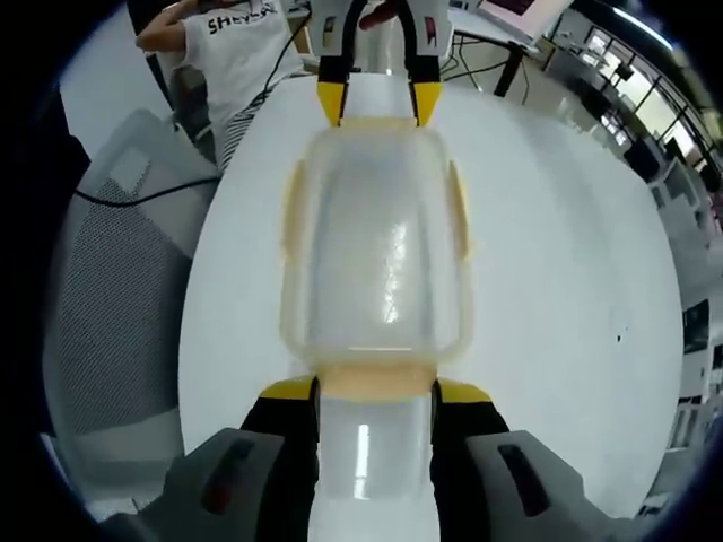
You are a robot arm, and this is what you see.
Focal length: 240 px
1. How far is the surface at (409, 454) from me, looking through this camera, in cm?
17.4
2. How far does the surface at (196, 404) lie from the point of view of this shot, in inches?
7.0
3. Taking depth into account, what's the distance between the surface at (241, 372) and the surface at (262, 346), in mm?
36
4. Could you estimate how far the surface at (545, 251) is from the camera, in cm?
24.1
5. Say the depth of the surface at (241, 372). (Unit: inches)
7.6
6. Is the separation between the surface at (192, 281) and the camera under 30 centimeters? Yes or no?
yes
